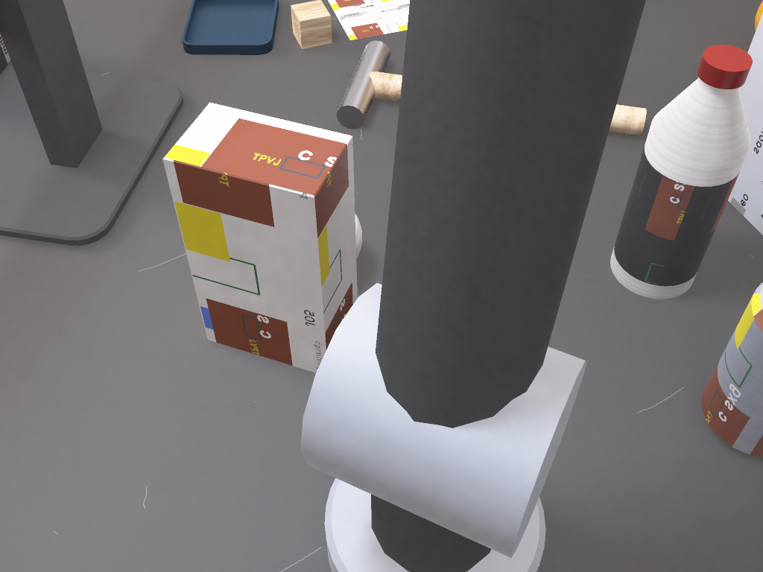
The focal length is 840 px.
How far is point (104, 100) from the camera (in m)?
0.797
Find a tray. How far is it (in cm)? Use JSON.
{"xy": [230, 27], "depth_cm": 89.5}
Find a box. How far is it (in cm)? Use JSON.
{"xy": [267, 231], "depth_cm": 50.3}
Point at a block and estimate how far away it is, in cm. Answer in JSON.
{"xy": [311, 24], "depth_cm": 85.5}
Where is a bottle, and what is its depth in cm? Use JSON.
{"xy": [685, 179], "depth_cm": 55.9}
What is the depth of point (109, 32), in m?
0.893
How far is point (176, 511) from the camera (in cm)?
52.8
